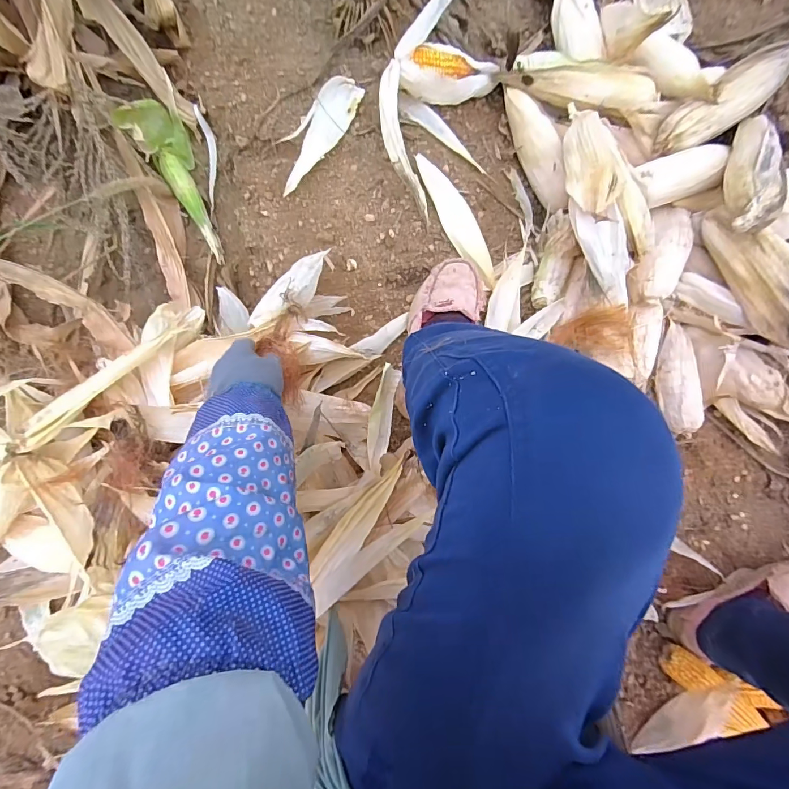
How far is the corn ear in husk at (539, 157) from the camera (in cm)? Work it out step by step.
Edges: (513, 88), (554, 212)
Physical span ≈ 20.0 cm
Span in the image = sqrt((554 - 513)^2 + (212 - 88)^2) = 131 px
Focal length ≈ 410 px
Distance from the camera = focal length * physical span / span in the image = 410 * 20.0 / 131 = 62.6 cm
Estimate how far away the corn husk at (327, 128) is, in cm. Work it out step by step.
Edges: (365, 91), (283, 196)
Physical span ≈ 19.8 cm
Span in the image = sqrt((365 - 283)^2 + (196 - 91)^2) = 133 px
Distance from the camera = focal length * physical span / span in the image = 410 * 19.8 / 133 = 61.0 cm
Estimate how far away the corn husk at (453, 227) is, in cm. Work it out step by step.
Edges: (428, 160), (488, 288)
Physical span ≈ 21.2 cm
Span in the image = sqrt((488 - 428)^2 + (288 - 160)^2) = 141 px
Distance from the camera = focal length * physical span / span in the image = 410 * 21.2 / 141 = 61.6 cm
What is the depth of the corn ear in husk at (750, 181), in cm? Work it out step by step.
Edges: (754, 116), (754, 231)
Physical span ≈ 15.2 cm
Span in the image = 231 - 116 = 115 px
Distance from the camera = focal length * physical span / span in the image = 410 * 15.2 / 115 = 54.2 cm
